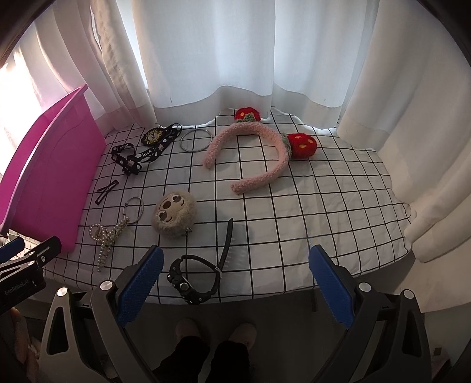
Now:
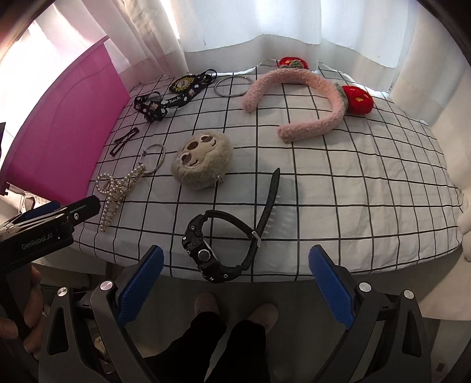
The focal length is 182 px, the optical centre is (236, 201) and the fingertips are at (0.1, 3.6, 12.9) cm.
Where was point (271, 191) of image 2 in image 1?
[228, 236]
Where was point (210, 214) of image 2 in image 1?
[184, 257]
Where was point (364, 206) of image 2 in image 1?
[303, 239]
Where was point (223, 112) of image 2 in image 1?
[188, 168]
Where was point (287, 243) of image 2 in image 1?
[243, 273]
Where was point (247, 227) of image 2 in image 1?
[212, 264]
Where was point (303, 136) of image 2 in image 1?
[252, 188]
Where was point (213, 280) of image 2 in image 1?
[192, 303]
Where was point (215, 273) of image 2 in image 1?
[193, 298]
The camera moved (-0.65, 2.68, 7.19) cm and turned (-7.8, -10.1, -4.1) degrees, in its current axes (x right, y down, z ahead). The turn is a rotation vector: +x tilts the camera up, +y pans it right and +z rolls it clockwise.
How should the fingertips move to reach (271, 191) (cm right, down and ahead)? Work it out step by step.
Same point in image 1: (228, 236)
Lens distortion: too large to triangulate
Depth ~ 19.1 cm
Right of the camera = (x - centre x) * depth / focal length = (271 - 236) * 19.1 / 182 = 3.7 cm
Down from the camera = (y - centre y) * depth / focal length = (191 - 201) * 19.1 / 182 = -1.0 cm
From the fingertips = (right, down, depth) - fingertips = (3.7, -1.0, 19.1) - (0.1, 3.6, 12.9) = (3.6, -4.6, 6.2) cm
Is that point where the fingertips would close? no
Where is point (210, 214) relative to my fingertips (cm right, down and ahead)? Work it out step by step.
Same point in image 1: (184, 257)
Lens distortion: too large to triangulate
Depth ~ 16.3 cm
Right of the camera = (x - centre x) * depth / focal length = (210 - 236) * 16.3 / 182 = -2.3 cm
Down from the camera = (y - centre y) * depth / focal length = (214 - 201) * 16.3 / 182 = 1.2 cm
From the fingertips = (right, down, depth) - fingertips = (-2.3, 1.2, 16.3) - (0.1, 3.6, 12.9) = (-2.4, -2.4, 3.4) cm
Is that point where the fingertips would close? no
